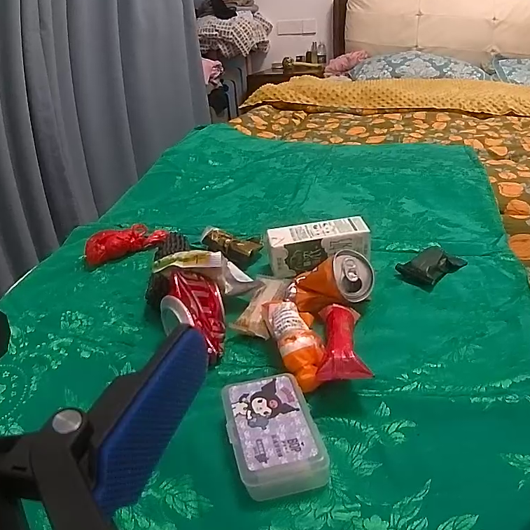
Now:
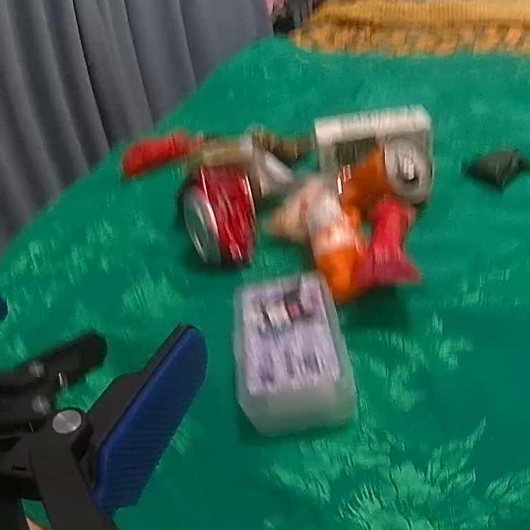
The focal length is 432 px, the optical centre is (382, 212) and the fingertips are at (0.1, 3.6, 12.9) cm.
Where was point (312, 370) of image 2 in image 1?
[295, 450]
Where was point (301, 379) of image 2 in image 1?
[288, 458]
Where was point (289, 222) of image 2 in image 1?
[253, 320]
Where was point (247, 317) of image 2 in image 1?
[236, 410]
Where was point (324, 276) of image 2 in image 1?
[293, 374]
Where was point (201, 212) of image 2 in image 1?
[178, 313]
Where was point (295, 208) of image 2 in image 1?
[258, 309]
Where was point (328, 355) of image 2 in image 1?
[306, 438]
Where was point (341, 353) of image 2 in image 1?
[315, 434]
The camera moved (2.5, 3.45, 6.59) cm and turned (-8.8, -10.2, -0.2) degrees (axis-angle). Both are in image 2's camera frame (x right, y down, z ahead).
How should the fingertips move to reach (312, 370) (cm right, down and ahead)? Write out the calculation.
In image 1: (295, 450)
Lens distortion: too large to triangulate
Depth by eye ≈ 20.5 cm
Right of the camera ≈ -3.5 cm
Down from the camera ≈ 8.0 cm
Offset = (right, down, depth) − fingertips = (-3.5, 8.0, 20.5) − (0.1, 3.6, 12.9) = (-3.6, 4.4, 7.6) cm
Between the fingers? no
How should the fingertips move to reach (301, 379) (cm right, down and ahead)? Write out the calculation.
In image 1: (288, 458)
Lens distortion: too large to triangulate
Depth by eye ≈ 20.1 cm
Right of the camera ≈ -4.0 cm
Down from the camera ≈ 8.3 cm
Offset = (right, down, depth) − fingertips = (-4.0, 8.3, 20.1) − (0.1, 3.6, 12.9) = (-4.1, 4.7, 7.2) cm
Between the fingers? no
